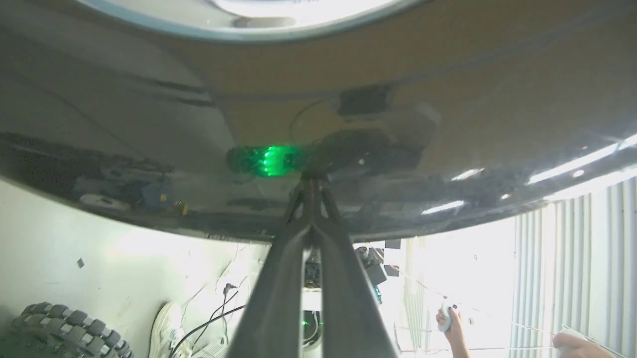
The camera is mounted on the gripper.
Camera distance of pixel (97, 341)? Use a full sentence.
Relative to the camera, pixel (97, 341) sits at a depth of 35.4 centimeters.

